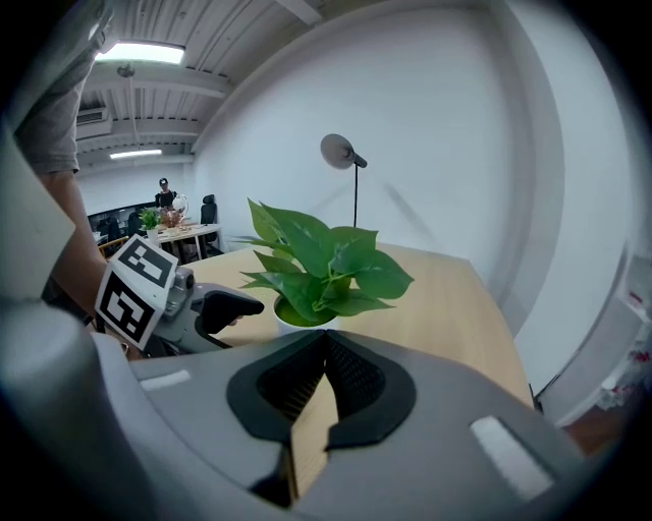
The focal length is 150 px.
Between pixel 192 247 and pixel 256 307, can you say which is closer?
pixel 256 307

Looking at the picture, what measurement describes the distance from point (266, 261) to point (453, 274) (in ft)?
2.004

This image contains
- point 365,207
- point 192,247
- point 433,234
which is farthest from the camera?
point 192,247

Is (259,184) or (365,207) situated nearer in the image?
(365,207)

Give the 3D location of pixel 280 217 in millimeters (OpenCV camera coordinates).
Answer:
(-41, -34, 130)

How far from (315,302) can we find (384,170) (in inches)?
33.89

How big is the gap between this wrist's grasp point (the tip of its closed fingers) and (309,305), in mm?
64

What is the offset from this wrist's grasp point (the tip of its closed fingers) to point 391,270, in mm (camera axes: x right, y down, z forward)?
(78, -37, 56)

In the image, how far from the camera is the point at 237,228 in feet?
6.249

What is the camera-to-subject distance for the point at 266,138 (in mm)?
1225

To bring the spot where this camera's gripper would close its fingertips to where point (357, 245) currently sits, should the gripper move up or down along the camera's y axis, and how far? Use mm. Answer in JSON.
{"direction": "up", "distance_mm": 65}

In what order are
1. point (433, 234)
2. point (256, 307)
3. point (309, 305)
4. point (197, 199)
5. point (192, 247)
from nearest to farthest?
point (309, 305)
point (256, 307)
point (433, 234)
point (192, 247)
point (197, 199)

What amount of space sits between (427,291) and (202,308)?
47.9 centimetres

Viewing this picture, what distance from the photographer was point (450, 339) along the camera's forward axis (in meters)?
0.211

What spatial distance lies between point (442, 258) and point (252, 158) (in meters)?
1.905

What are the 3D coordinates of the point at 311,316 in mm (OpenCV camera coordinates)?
(-18, 69, 166)

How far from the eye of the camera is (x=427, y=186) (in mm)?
664

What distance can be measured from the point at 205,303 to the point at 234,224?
7.128 ft

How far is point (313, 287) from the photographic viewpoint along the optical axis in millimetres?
170

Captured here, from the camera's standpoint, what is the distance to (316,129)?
3.024 feet

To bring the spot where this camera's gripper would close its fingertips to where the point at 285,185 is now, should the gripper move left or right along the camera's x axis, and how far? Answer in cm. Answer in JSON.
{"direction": "left", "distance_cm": 35.2}

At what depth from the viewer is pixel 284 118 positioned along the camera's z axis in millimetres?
1041

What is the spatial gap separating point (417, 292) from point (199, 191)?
4290mm

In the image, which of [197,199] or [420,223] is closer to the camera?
[420,223]

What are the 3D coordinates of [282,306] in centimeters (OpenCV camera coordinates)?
(-6.1, 6.9, 19.9)

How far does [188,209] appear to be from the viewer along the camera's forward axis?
3.216 meters

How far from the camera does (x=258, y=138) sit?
1.289 meters
